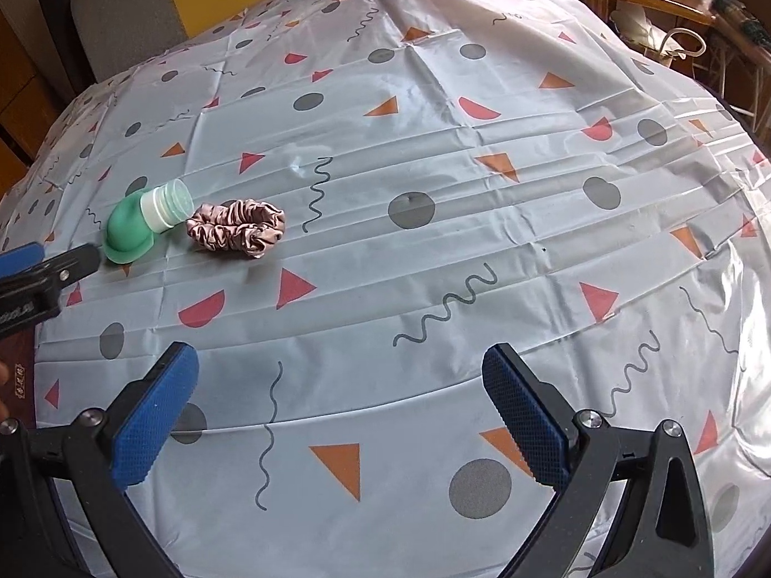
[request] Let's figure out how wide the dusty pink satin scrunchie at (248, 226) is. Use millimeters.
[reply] 37mm.
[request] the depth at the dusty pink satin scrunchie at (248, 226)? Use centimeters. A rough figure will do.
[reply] 22cm.
